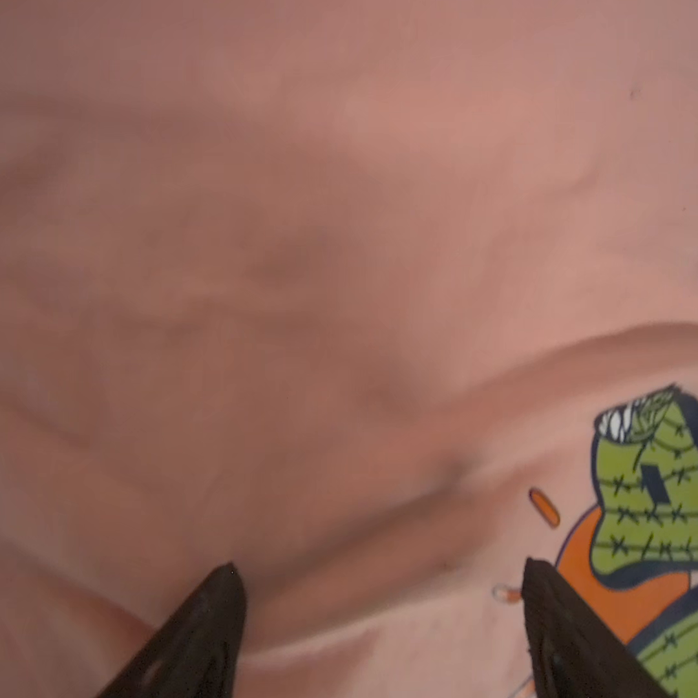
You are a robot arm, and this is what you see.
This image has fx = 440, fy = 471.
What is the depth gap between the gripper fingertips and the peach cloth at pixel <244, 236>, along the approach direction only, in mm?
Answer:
Roughly 36 mm ahead of the tips.
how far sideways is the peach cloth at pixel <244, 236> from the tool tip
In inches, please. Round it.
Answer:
My estimate is 1 in to the left.
